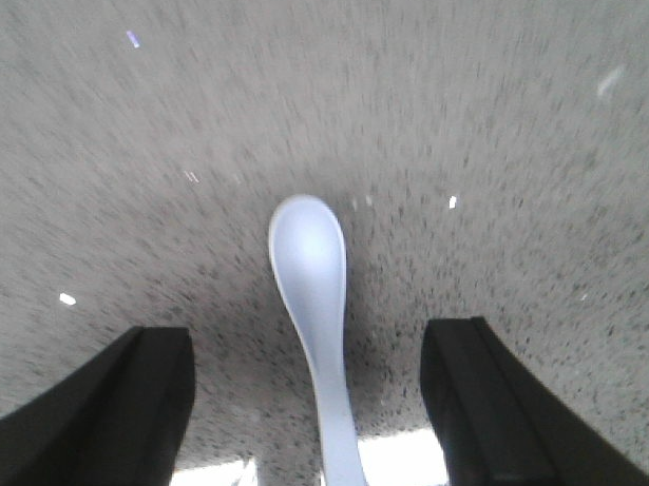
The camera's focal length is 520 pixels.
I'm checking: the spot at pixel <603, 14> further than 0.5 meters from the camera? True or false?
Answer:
false
